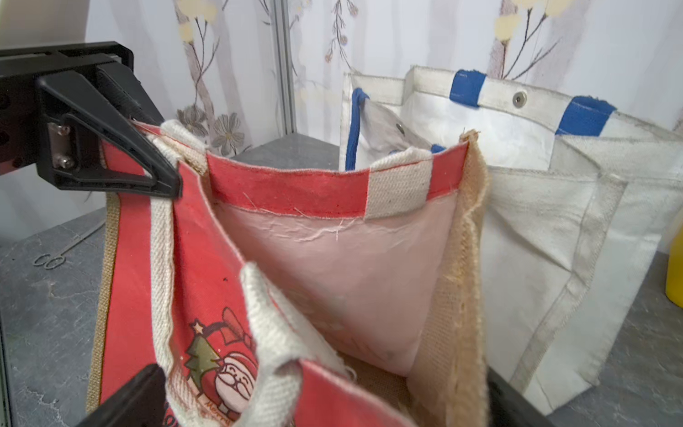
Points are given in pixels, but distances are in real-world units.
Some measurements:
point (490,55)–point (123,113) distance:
23 in
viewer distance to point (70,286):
16 in
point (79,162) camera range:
7 in
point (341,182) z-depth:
6 in
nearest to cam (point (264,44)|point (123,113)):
Point (123,113)
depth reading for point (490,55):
23 in
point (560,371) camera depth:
12 in
